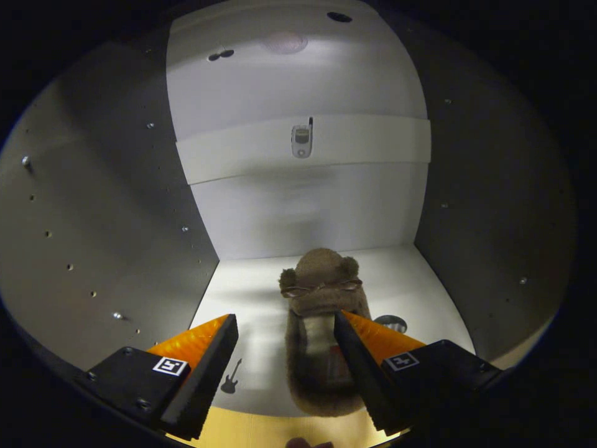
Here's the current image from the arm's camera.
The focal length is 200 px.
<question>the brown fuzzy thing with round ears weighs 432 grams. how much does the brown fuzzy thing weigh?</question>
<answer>432 grams</answer>
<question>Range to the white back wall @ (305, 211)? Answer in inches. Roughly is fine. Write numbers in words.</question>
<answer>Eleven inches.</answer>
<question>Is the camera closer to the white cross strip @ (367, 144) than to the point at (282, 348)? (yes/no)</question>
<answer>No.</answer>
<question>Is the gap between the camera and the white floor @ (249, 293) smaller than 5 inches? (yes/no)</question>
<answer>No.</answer>
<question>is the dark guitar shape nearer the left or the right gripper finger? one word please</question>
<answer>left</answer>
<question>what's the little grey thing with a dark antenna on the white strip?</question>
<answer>a picture of a mobile phone</answer>
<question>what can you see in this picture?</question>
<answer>a brown fuzzy thing with round ears, a phone picture, a guitar picture, some dark oval shapes and two gripper fingers inside a box with a white back and grey sides.</answer>
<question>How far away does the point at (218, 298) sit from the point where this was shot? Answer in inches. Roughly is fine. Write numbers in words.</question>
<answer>Ten inches.</answer>
